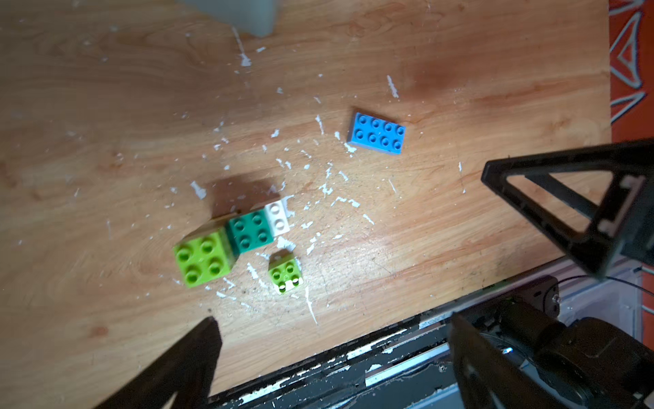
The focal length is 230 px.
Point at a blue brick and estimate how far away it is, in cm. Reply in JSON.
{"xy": [375, 134], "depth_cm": 26.8}
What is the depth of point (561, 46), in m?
0.336
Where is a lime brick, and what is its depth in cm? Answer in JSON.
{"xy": [205, 259], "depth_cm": 16.9}
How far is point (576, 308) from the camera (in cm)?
39.6
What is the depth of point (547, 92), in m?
0.340
